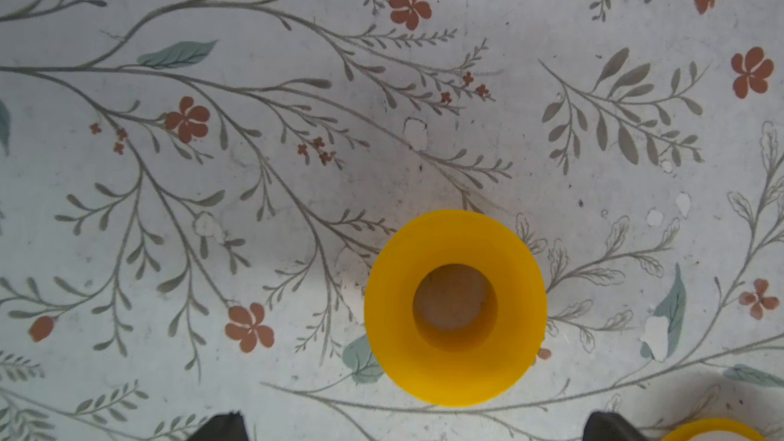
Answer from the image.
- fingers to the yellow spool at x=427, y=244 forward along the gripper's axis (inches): 1.6
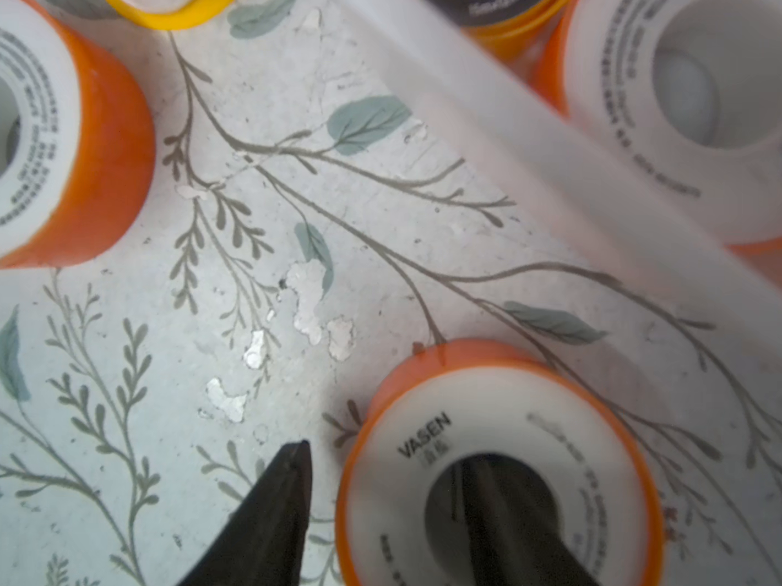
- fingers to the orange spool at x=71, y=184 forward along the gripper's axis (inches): 1.1
